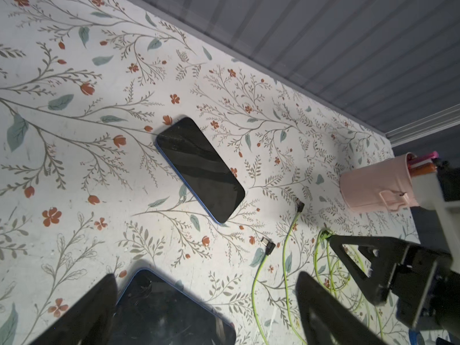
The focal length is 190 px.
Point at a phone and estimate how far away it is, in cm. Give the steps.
Position in the image: (189, 152)
Edges: (169, 127), (234, 210)
Size in pixels = √((234 - 169)² + (210 - 127)²) = 105 px
True size ≈ 14.7 cm
Distance from the camera = focal length · true size / size in pixels = 190 · 14.7 / 105 = 26.6 cm
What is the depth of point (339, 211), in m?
0.404
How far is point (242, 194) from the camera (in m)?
0.301
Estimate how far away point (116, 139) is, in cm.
24.5
